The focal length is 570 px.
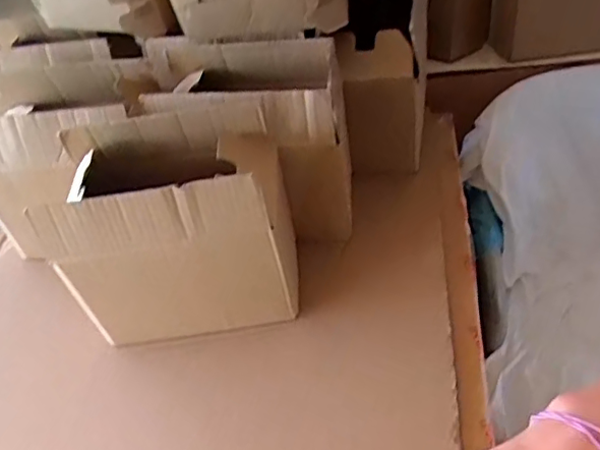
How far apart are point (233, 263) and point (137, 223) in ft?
0.338

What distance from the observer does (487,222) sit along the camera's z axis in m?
0.973

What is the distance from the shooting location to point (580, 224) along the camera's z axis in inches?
40.64

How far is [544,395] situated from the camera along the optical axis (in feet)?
2.886

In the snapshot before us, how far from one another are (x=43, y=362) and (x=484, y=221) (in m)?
0.704

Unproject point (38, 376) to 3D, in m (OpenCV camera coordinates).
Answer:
(-0.314, 0.181, 0.687)

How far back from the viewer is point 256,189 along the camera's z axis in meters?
0.528

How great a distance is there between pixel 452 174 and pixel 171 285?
0.450 meters

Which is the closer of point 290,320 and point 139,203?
point 139,203

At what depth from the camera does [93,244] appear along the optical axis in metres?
0.554

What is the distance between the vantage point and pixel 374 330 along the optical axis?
65.7 cm

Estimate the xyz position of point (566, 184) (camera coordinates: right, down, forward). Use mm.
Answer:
(464, -70, 996)

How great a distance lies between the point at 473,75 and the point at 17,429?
889 millimetres

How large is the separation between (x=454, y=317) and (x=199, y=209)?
1.039 feet

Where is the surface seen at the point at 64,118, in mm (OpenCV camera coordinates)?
(-268, -121, 653)

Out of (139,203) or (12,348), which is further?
(12,348)

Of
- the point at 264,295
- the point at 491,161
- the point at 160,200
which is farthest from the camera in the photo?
the point at 491,161

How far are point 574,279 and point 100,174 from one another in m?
0.845

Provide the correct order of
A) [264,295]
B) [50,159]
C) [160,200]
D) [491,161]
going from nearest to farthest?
[160,200]
[264,295]
[50,159]
[491,161]

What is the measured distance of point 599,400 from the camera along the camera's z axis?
300 millimetres

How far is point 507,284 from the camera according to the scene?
3.302 feet

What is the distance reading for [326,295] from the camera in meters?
0.684
